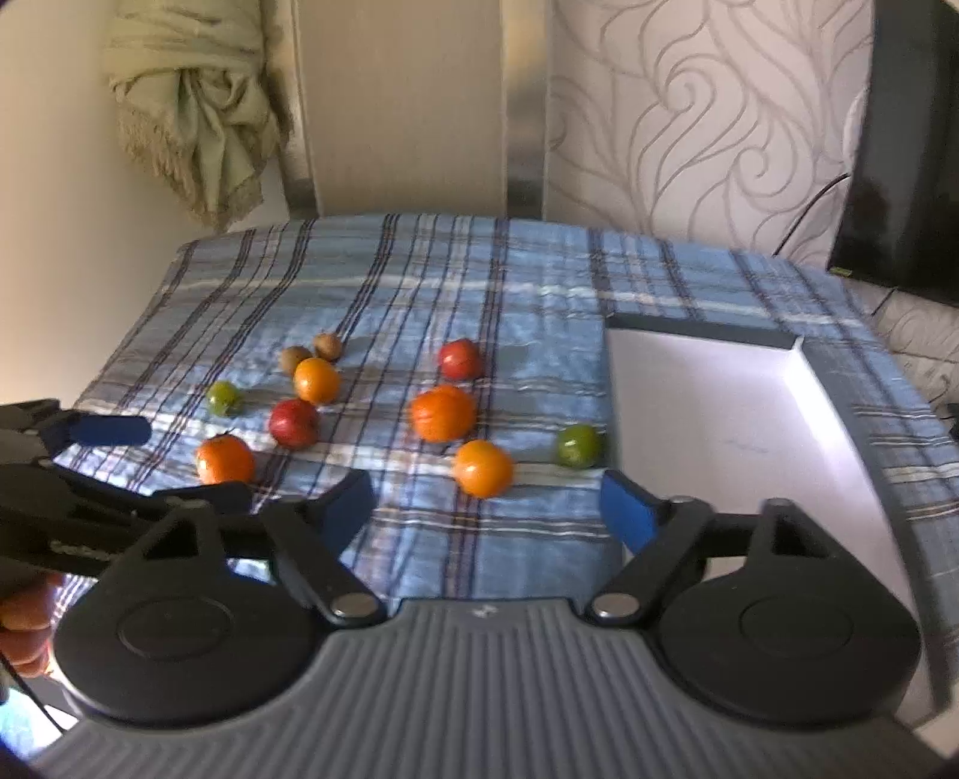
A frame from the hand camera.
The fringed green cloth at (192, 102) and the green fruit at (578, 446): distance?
60.0 centimeters
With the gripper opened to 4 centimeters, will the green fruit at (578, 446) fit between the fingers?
Yes
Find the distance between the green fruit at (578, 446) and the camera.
25.0 centimeters
